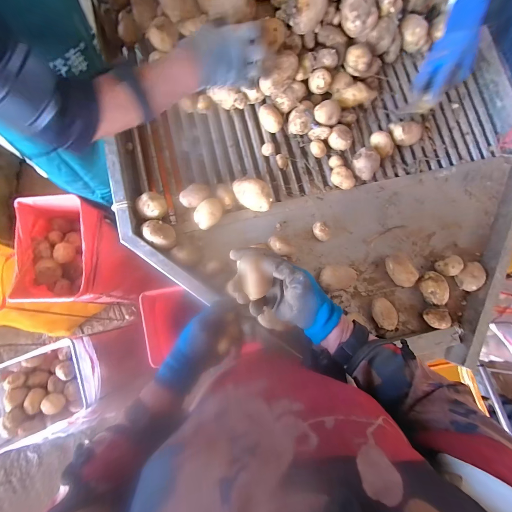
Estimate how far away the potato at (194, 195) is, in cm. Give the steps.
Edge pixels: (182, 204), (207, 185)
Real span ≈ 7.0 cm
Apparent span = √((207 − 182)² + (204 − 185)²) = 31 px
Focal length ≈ 240 px
Distance from the camera = focal length × real span / apparent span = 240 × 7.0 / 31 = 54.2 cm
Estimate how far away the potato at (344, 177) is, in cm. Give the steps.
Edge pixels: (330, 178), (355, 178)
Real span ≈ 5.8 cm
Apparent span = 355 − 330 = 25 px
Distance from the camera = focal length × real span / apparent span = 240 × 5.8 / 25 = 55.7 cm
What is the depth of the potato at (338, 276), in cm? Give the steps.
Edge pixels: (318, 278), (357, 278)
Real span ≈ 8.5 cm
Apparent span = 357 − 318 = 39 px
Distance from the camera = focal length × real span / apparent span = 240 × 8.5 / 39 = 52.3 cm
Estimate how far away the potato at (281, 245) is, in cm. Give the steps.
Edge pixels: (268, 238), (294, 253)
Real span ≈ 6.5 cm
Apparent span = √((294 − 268)² + (253 − 238)²) = 30 px
Distance from the camera = focal length × real span / apparent span = 240 × 6.5 / 30 = 52.0 cm
